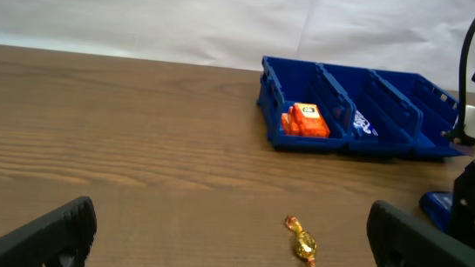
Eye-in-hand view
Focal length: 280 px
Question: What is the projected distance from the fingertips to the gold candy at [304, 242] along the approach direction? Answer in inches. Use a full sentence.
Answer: Ignoring sideways offset, the gold candy at [304, 242] is ahead of the fingertips along the gripper's pointing direction by 4.7 in.

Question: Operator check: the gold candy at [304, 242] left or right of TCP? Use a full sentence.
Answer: In the photo, the gold candy at [304, 242] is found to the right of the gripper.

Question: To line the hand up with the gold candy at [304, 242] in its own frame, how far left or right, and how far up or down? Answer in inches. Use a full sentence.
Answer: To line the gripper up with the gold candy at [304, 242] in its own frame, it should move 2.7 in to the right and 6.2 in down.

